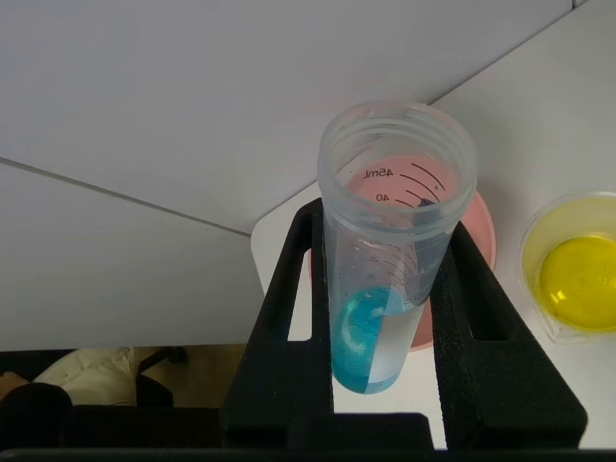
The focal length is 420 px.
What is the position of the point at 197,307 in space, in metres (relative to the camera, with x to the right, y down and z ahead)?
(-0.177, 0.124, 0.685)

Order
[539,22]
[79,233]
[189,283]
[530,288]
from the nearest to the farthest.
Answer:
[530,288], [539,22], [79,233], [189,283]

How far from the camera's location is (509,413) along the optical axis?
0.062 meters

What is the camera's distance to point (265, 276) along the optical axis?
0.471m

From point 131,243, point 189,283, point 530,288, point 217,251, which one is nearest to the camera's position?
point 530,288

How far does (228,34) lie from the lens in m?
0.268

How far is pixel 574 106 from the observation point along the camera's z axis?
334mm

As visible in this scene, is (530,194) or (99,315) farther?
(99,315)

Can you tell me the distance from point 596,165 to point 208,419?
2.858 feet

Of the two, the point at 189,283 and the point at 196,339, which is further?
the point at 196,339

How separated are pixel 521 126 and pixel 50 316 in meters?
0.565

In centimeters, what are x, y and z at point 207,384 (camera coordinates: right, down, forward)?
(-34.3, 53.0, 145.8)

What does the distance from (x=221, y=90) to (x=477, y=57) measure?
0.232 metres

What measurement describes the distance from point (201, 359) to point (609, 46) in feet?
4.806

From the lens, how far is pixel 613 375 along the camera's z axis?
0.927ft

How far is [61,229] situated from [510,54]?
0.441m

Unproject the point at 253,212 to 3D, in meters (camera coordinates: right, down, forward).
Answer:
(-0.060, -0.021, 0.472)

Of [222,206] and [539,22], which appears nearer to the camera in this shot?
[539,22]

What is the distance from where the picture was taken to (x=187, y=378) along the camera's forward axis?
151.3cm

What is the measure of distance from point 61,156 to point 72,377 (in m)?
0.739

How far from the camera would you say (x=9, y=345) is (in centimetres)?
55.7

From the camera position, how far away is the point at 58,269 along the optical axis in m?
0.437

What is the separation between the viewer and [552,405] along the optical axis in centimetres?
6.2
